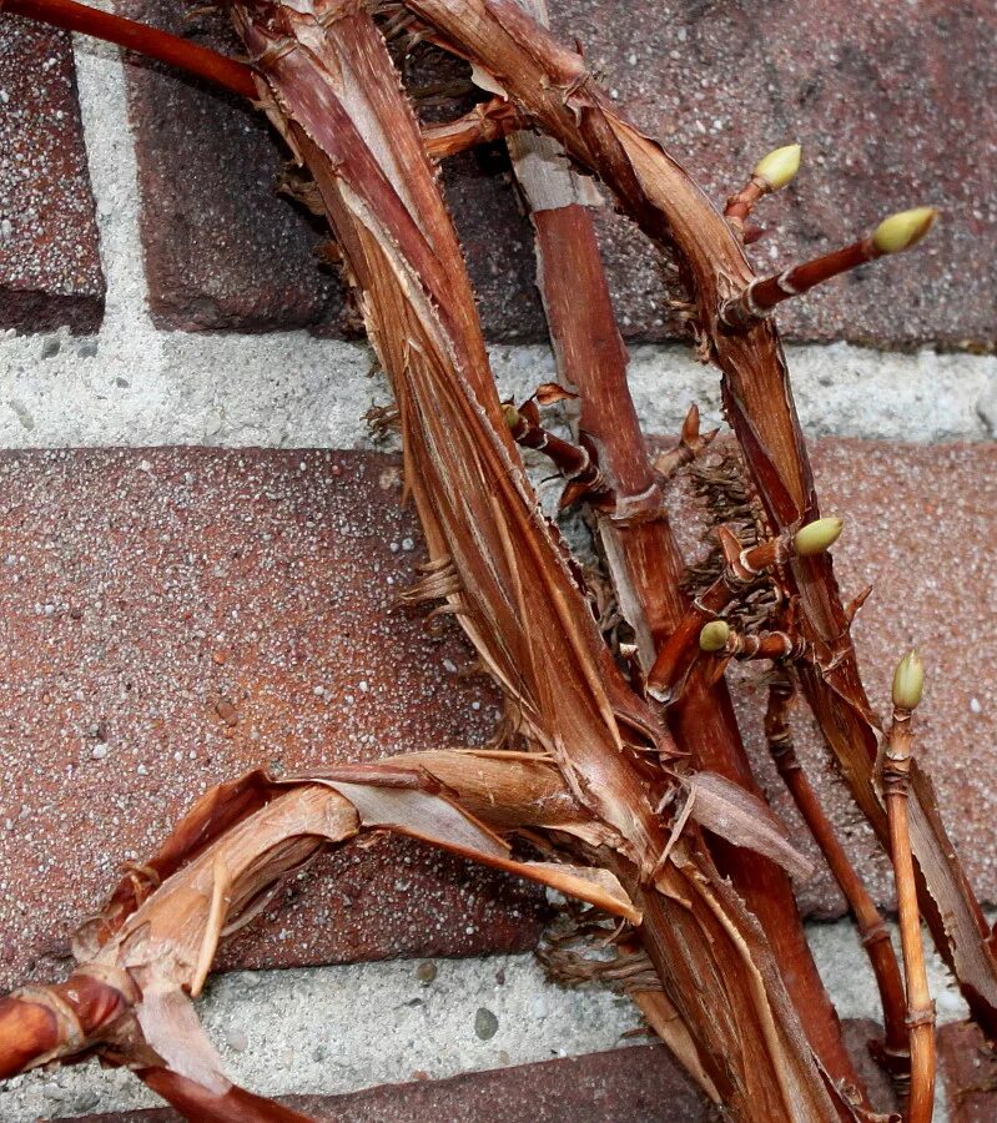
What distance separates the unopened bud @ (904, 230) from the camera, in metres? 0.252 metres
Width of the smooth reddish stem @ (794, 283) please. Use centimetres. 0.3 centimetres
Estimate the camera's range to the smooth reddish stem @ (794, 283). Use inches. 10.9 inches
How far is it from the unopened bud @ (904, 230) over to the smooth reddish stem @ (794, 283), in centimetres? 2.7 centimetres
